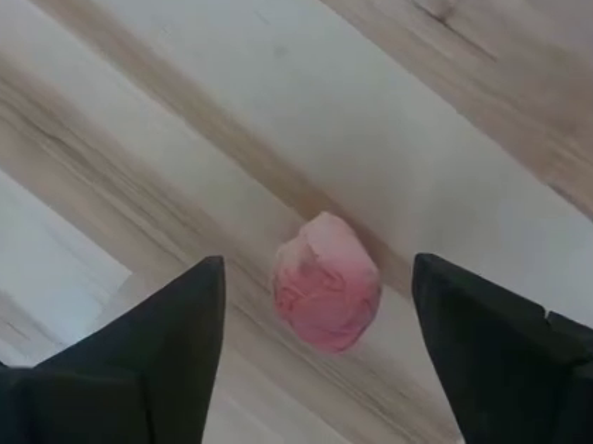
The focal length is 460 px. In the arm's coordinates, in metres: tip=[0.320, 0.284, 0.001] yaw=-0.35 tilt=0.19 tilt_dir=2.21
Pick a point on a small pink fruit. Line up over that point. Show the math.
Small pink fruit: pixel (325, 282)
Going straight down, the gripper lands at: (319, 270)
Gap right in the picture: about 0.001 m
Gap up in the picture: about -0.001 m
Picture right, in the arm's axes = (cos(yaw), sin(yaw)) = (cos(-0.35), sin(-0.35)) = (0.939, -0.343)
Picture up, in the arm's axes = (-sin(yaw), cos(yaw)) = (0.343, 0.939)
Move = gap right * picture right + gap up * picture up = 0.001 * (0.939, -0.343) + (-0.001) * (0.343, 0.939) = (0.001, -0.001) m
Target = tip + move = (0.320, 0.284) + (0.001, -0.001) = (0.321, 0.283) m
Length of the move = sqrt(0.001^2 + (-0.001)^2) = 0.001 m
Already lined up (within 0.02 m)? 0.001 < 0.02, so yes
